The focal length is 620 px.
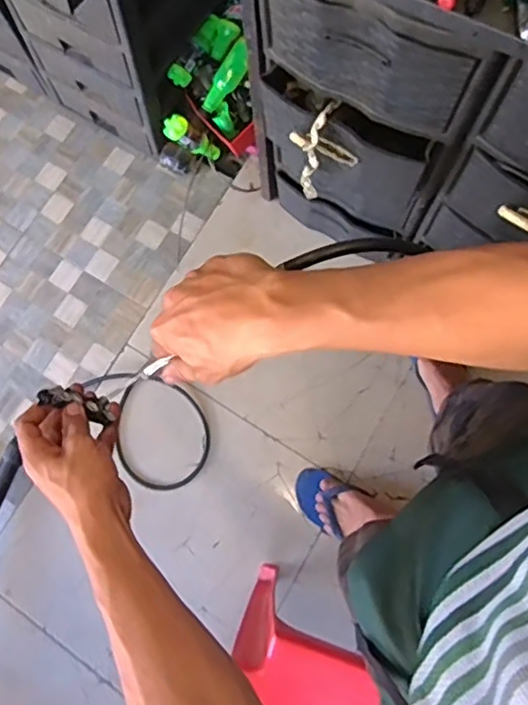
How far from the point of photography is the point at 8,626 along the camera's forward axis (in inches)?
54.75

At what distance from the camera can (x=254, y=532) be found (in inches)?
55.10

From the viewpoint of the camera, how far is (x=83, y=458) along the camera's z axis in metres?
0.547

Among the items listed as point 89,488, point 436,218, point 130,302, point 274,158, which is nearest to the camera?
point 89,488

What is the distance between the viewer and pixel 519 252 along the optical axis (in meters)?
0.383

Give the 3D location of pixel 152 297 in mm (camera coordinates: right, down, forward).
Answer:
(-273, -136, 1493)

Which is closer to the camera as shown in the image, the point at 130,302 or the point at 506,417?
the point at 506,417

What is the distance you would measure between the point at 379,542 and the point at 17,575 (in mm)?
1064

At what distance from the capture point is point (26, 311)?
4.959ft

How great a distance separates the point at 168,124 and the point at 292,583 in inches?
40.77

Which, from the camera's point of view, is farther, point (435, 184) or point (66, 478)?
point (435, 184)

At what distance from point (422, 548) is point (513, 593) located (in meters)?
0.138

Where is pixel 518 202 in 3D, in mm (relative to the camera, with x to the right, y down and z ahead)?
(376, -225, 920)

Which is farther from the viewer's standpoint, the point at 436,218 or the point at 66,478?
the point at 436,218

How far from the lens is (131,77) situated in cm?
122.5

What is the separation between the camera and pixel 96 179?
155.1 centimetres

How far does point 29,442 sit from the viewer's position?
567 millimetres

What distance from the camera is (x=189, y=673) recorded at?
0.449 meters

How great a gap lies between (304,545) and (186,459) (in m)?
0.308

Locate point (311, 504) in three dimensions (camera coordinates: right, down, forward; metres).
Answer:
(0.097, 0.313, 1.378)

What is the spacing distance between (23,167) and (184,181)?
44.1 cm

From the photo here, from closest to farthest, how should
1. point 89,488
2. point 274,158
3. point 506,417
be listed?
point 89,488, point 506,417, point 274,158

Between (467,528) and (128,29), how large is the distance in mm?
1014
